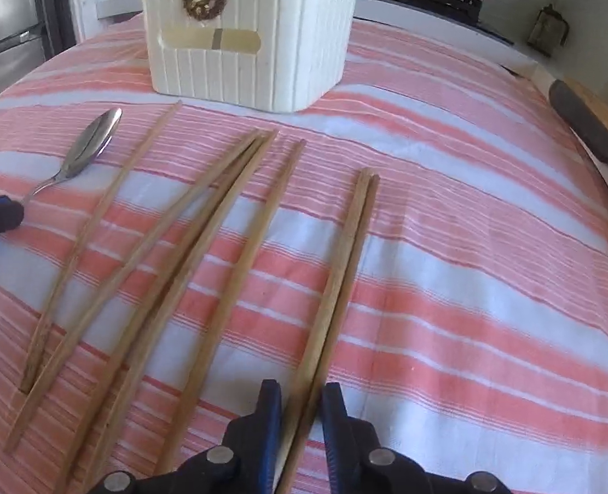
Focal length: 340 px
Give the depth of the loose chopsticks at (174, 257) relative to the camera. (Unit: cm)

15.0 cm

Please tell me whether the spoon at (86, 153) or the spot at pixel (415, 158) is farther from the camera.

the spot at pixel (415, 158)

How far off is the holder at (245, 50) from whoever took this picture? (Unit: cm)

21.6 cm

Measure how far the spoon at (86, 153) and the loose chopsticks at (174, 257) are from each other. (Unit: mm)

120 mm

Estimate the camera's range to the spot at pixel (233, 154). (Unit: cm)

20.7 cm

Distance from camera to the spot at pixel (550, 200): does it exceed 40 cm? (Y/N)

N

